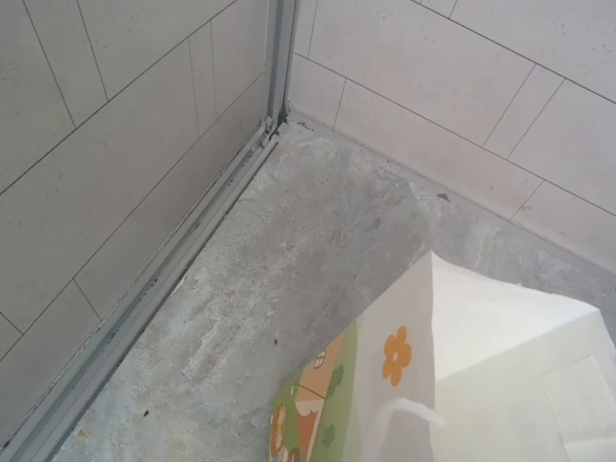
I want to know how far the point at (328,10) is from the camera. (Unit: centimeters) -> Maybe 54.0 cm.
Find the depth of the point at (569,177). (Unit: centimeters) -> Somewhere near 52.8 cm.
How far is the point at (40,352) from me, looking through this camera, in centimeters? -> Maybe 38.7 cm.
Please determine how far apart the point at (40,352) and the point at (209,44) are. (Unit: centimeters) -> About 31.1 cm apart.
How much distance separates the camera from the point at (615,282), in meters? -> The depth is 0.549 m.
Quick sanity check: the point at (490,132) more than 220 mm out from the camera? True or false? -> true
